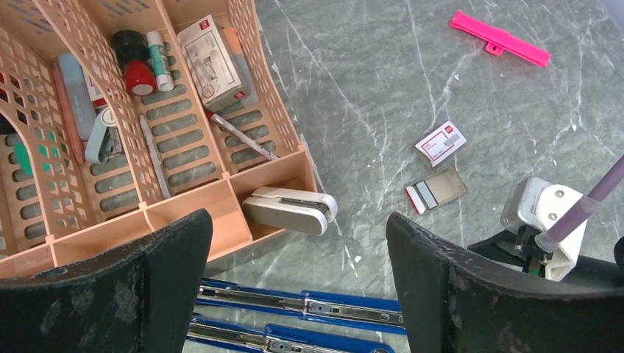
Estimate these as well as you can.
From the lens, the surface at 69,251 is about 29.0 centimetres away.
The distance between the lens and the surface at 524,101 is 48.3 centimetres.
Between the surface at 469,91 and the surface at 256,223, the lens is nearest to the surface at 256,223.
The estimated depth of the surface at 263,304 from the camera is 33.8 centimetres.
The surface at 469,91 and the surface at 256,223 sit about 37.0 centimetres from each other.
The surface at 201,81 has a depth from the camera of 38.5 centimetres.
